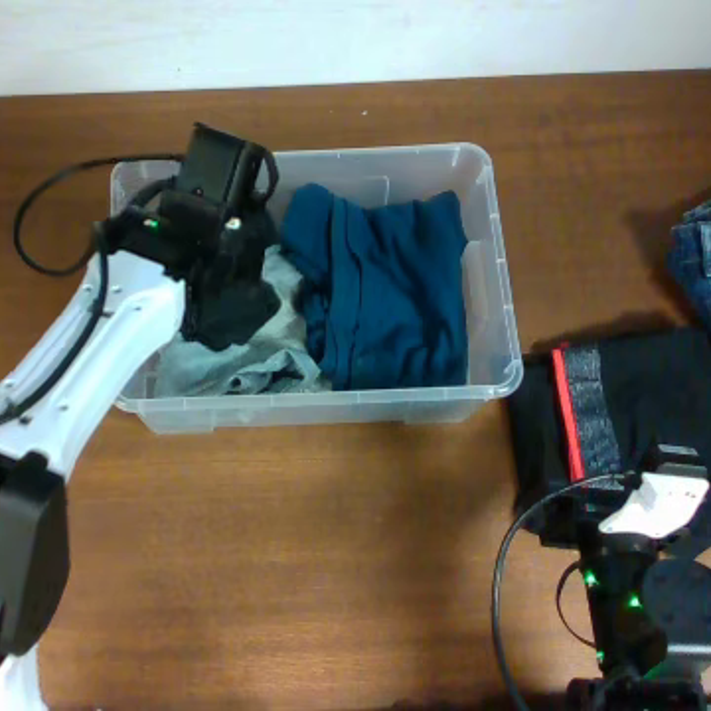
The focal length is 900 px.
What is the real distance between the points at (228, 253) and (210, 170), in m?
0.062
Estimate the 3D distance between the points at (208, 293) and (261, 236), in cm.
16.4
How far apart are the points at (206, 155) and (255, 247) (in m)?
0.146
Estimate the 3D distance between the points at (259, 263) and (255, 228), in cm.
3.1
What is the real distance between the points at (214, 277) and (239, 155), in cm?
9.9
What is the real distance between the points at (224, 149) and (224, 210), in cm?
4.3
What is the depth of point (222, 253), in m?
0.629
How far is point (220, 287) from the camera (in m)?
0.658
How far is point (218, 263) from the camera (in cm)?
62.8
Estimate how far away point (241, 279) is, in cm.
78.8
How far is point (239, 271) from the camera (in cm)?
78.7
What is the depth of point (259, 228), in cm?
77.9
